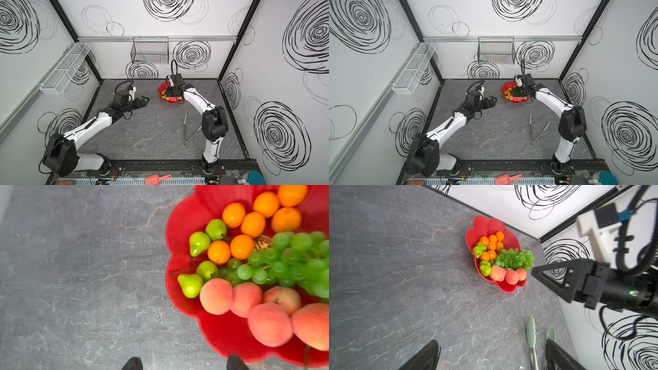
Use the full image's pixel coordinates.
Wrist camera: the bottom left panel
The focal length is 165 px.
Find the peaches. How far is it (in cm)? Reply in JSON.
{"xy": [269, 323], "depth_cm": 16.5}
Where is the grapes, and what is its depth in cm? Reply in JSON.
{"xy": [310, 266], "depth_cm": 16.3}
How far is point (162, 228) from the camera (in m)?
0.300
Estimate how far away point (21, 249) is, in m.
0.414
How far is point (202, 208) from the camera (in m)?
0.248
